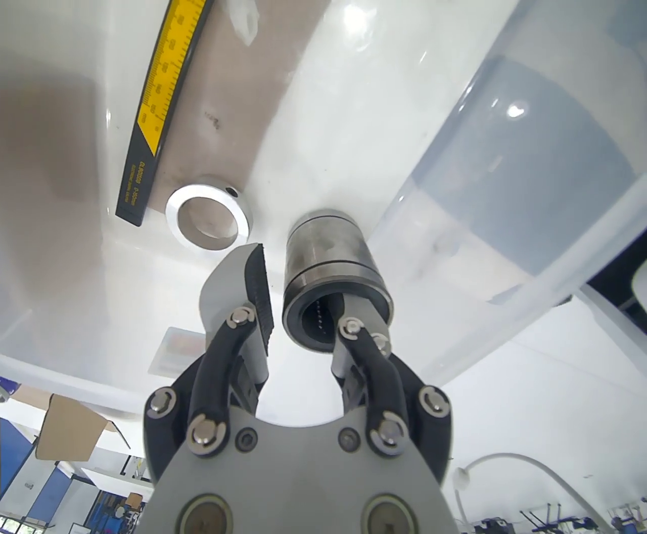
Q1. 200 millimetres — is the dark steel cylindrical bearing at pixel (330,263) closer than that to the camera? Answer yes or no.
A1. Yes.

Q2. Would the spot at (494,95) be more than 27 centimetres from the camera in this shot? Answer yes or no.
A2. No.

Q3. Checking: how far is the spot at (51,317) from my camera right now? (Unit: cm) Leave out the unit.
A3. 22

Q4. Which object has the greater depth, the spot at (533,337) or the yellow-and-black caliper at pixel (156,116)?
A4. spot at (533,337)

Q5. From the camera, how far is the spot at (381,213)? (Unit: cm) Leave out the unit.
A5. 16

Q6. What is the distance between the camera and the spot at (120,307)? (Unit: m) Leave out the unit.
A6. 0.21

